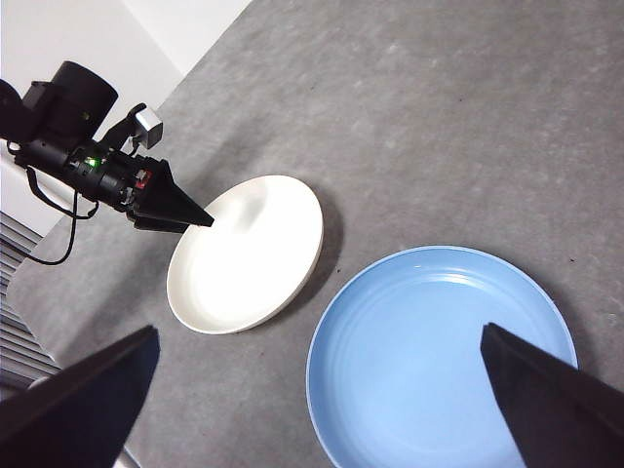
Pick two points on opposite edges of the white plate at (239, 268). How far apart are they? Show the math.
Physical size ≈ 19.3 cm
Opposite edges: (186, 325), (306, 187)
Apparent size = √((306 - 186)² + (325 - 187)²) = 183 px
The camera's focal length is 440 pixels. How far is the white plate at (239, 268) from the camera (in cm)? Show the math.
Distance from the camera = focal length × physical size / apparent size = 440 × 19.3 / 183 = 46.4 cm
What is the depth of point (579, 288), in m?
0.336
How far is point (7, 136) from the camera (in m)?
0.383
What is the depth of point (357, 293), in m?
0.391
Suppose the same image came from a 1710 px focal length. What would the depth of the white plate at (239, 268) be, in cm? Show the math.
Distance from the camera = focal length × physical size / apparent size = 1710 × 19.3 / 183 = 180.3 cm
